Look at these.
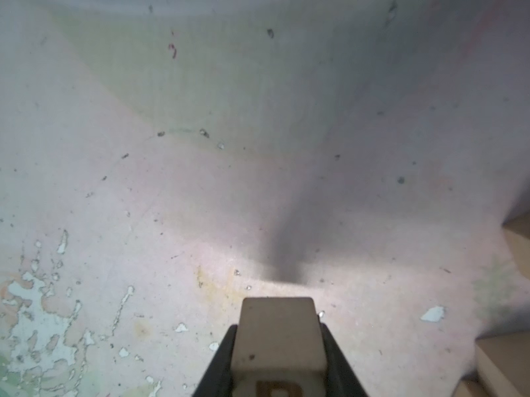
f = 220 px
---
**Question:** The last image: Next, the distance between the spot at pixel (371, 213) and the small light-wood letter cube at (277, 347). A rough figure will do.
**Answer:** 3 inches.

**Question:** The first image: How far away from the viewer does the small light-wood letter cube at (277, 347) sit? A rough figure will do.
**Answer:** 3 inches.

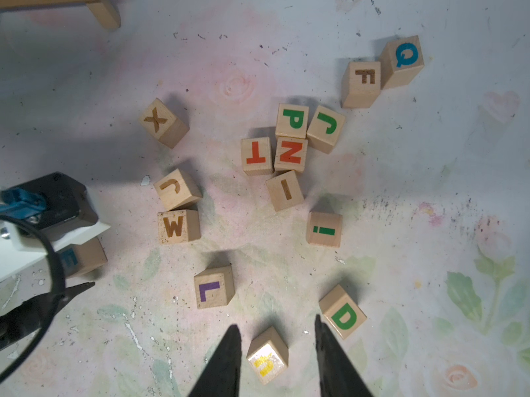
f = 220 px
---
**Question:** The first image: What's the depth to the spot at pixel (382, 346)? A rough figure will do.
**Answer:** 5 inches.

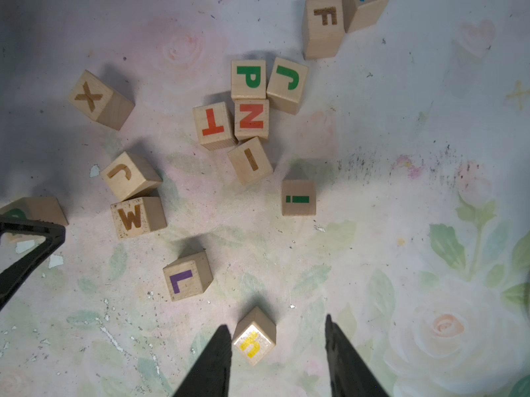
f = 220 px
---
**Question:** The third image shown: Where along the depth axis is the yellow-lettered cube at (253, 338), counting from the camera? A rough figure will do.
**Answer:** 8 inches.

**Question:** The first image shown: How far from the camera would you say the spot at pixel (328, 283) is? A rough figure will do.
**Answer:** 5 inches.

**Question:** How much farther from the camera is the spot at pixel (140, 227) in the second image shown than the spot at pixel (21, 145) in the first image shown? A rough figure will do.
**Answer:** 5 inches.

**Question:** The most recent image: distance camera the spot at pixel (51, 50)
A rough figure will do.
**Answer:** 9 inches.

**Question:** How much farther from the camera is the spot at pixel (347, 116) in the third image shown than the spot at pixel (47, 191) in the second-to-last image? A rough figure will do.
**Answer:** 2 inches.

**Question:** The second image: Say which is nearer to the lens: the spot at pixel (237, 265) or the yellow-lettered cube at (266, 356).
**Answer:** The yellow-lettered cube at (266, 356).

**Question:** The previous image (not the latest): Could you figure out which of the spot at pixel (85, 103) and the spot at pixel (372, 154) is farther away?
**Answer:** The spot at pixel (85, 103).

